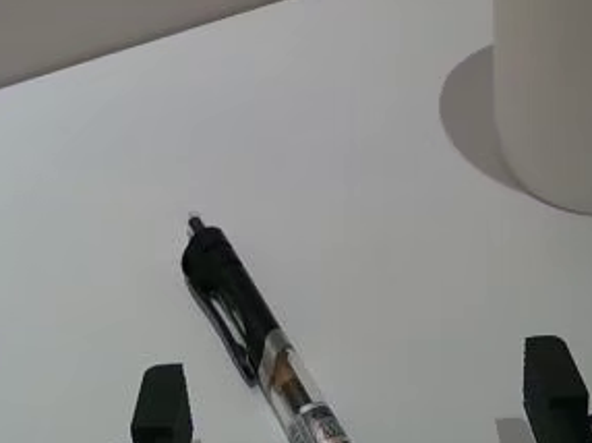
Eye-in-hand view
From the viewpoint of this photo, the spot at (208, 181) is 27 cm away.
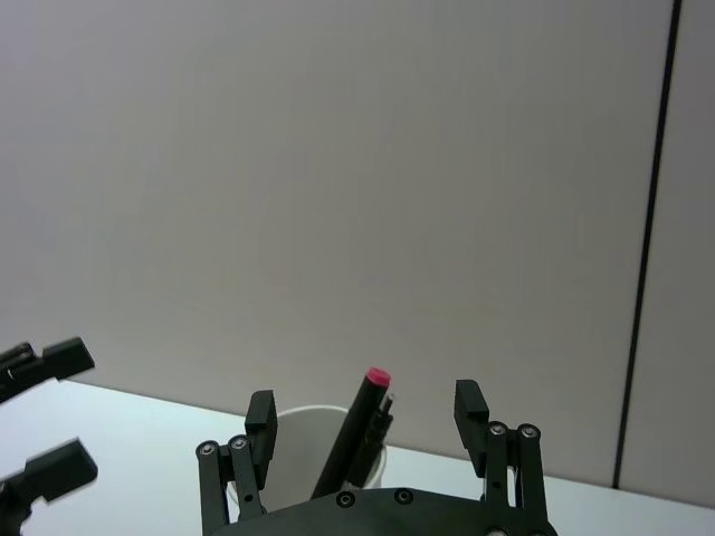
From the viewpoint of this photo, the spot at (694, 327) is 29 cm away.
